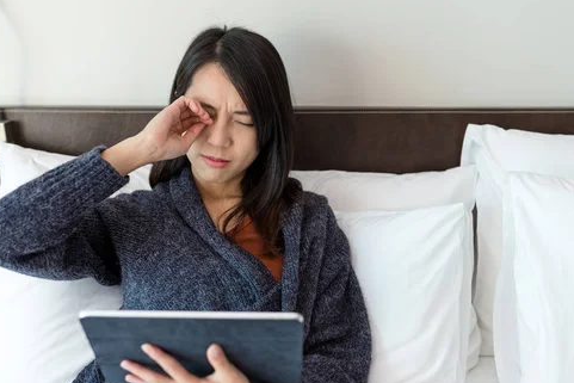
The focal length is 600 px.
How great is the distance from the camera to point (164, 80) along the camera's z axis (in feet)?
5.15

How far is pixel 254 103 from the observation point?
46.6 inches

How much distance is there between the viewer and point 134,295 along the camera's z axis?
114 cm

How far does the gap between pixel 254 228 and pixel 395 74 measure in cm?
60

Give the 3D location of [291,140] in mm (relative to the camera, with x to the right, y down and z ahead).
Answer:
(11, -110, 1284)

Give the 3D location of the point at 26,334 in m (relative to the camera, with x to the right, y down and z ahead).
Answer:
(-0.54, 0.30, 1.25)

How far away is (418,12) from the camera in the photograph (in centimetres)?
152

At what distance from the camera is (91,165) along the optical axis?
106cm

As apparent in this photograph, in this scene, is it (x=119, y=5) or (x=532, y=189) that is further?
(x=119, y=5)

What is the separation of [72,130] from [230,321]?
0.94 m

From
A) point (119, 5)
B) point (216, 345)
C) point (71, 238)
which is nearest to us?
point (216, 345)

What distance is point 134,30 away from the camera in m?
1.54

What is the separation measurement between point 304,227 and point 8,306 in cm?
65

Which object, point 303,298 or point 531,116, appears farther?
point 531,116

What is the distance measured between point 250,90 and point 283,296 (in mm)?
408

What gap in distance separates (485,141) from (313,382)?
77 centimetres

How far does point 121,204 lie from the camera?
1202 millimetres

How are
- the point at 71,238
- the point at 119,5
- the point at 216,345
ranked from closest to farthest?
the point at 216,345, the point at 71,238, the point at 119,5

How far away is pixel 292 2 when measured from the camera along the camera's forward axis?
59.7 inches

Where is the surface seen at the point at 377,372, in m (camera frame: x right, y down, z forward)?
(0.19, 0.37, 1.20)

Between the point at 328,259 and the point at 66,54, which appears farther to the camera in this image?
the point at 66,54

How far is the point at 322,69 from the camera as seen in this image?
1.56 meters

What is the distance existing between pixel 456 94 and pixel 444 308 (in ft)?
2.02
